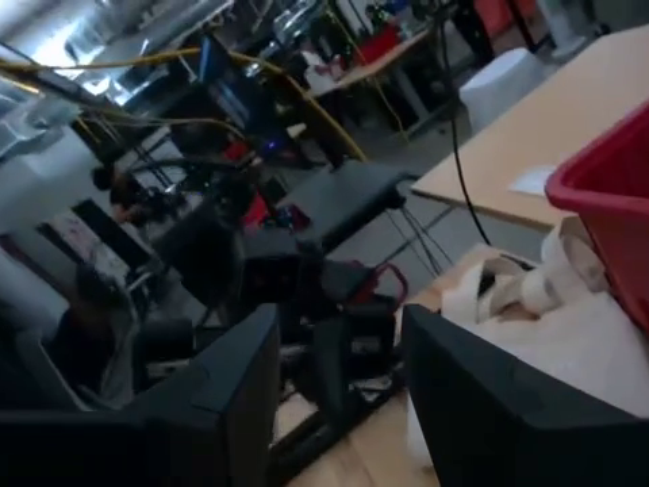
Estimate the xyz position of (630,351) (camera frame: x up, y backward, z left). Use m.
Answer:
(-0.121, -0.507, -0.345)

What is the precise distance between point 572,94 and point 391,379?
93.3cm

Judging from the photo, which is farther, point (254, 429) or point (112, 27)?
point (112, 27)

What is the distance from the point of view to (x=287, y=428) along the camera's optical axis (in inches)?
30.76

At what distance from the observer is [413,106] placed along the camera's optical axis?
4351 millimetres

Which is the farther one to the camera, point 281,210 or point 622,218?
point 281,210

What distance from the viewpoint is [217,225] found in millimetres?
355

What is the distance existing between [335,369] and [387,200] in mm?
871

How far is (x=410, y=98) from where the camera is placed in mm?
4338

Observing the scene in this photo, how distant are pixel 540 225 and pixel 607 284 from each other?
0.771 ft

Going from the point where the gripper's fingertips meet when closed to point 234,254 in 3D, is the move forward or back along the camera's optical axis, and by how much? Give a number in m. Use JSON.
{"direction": "forward", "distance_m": 0.223}

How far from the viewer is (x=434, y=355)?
88mm

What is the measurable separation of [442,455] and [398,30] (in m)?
4.92

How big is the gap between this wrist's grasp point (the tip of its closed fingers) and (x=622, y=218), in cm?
38.6

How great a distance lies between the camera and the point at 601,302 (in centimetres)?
57.8

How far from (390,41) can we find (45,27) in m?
3.14

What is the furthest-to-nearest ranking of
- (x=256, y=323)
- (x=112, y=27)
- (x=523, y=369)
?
(x=112, y=27) > (x=256, y=323) > (x=523, y=369)

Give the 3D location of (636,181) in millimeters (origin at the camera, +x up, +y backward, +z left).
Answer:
(67, -489, -338)

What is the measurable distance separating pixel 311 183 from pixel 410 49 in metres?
3.25

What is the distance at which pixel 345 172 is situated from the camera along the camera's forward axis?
1384 millimetres

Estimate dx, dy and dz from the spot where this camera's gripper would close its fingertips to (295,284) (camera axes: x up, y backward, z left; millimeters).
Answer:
(-12, -218, 27)

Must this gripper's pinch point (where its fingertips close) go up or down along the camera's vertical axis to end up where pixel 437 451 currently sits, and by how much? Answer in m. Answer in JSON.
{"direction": "down", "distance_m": 0.023}

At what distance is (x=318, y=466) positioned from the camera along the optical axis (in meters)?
0.69

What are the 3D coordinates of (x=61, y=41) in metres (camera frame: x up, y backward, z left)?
(1.750, -3.656, 2.276)

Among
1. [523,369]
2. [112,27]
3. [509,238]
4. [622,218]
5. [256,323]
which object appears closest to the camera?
[523,369]

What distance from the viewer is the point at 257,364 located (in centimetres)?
7.9

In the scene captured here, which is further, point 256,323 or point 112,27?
point 112,27
